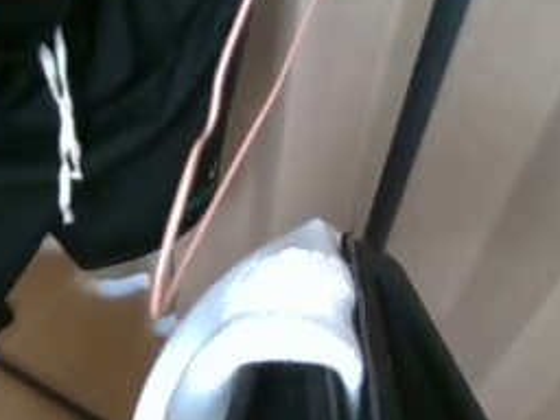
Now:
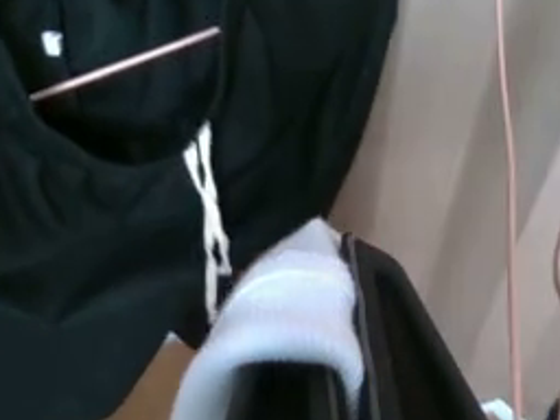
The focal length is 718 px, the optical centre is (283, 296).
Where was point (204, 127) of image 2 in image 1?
[58, 36]
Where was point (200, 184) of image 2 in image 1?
[57, 93]
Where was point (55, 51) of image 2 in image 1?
out of view
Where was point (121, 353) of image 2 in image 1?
out of view
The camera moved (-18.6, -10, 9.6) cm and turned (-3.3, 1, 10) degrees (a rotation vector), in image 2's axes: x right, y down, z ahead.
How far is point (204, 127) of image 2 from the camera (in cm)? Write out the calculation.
Same point in image 1: (58, 36)
Lens distortion: small
With the camera's turn undone = (58, 36) rotated by (3.3, -1, -10) degrees = (-7, 32)
Shift in x = -7 − 204 = -211 px
Pixels from centre = -7 − 283 = -290 px
Depth = (focal length × move right − pixels from centre × move ahead) ÷ shift = (718 × (-18.6) − (-290) × 9.6) ÷ (-211) = (-13354.8 − (-2784)) ÷ (-211) = -10570.8 ÷ (-211) = 50.1 cm
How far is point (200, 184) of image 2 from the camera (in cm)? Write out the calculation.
Same point in image 1: (57, 93)
Lens distortion: small
With the camera's turn undone = (57, 93) rotated by (3.3, -1, -10) degrees = (3, 91)
Shift in x = 3 − 200 = -197 px
Pixels from centre = 3 − 283 = -280 px
Depth = (focal length × move right − pixels from centre × move ahead) ÷ shift = (718 × (-18.6) − (-280) × 9.6) ÷ (-197) = (-13354.8 − (-2688)) ÷ (-197) = -10666.8 ÷ (-197) = 54.1 cm
